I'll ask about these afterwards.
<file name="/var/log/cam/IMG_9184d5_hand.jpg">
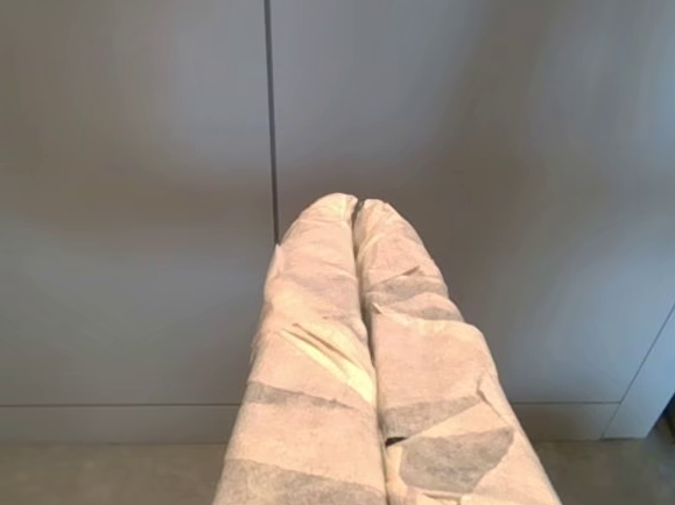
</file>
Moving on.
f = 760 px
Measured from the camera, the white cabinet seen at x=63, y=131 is 67.1 cm away.
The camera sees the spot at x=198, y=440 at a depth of 110.3 cm.
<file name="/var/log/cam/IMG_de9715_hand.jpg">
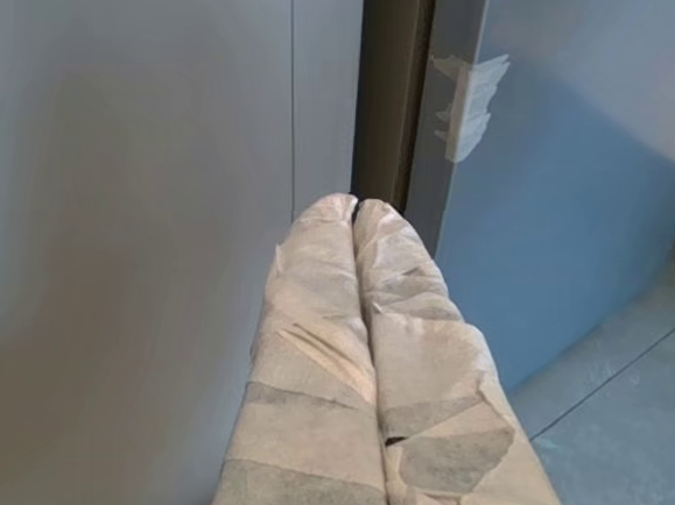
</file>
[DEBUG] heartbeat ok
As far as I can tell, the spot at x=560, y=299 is 102.9 cm from the camera.
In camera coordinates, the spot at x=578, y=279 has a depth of 102.4 cm.
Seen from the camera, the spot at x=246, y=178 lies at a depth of 60.9 cm.
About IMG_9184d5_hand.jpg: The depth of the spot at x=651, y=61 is 66.0 cm.
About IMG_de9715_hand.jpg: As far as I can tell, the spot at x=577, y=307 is 110.0 cm from the camera.
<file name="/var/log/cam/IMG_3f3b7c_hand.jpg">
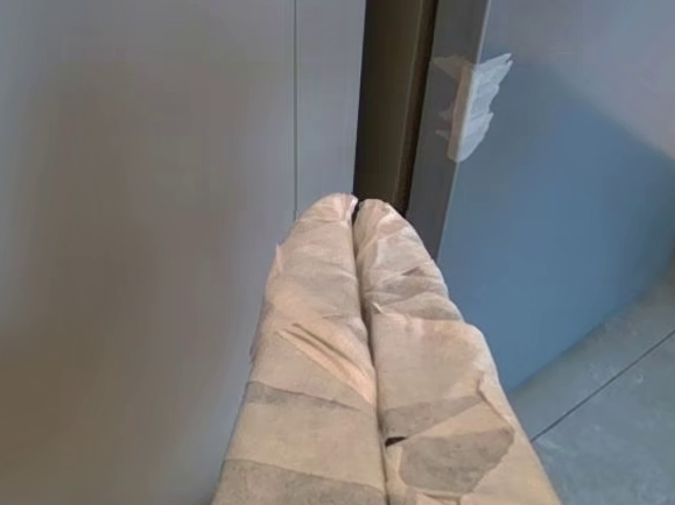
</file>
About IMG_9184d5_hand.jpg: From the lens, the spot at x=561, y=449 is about 112.3 cm away.
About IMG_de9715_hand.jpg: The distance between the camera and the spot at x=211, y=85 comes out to 52.9 cm.
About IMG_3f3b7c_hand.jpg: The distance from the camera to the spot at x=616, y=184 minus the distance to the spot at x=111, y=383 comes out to 23.5 cm.
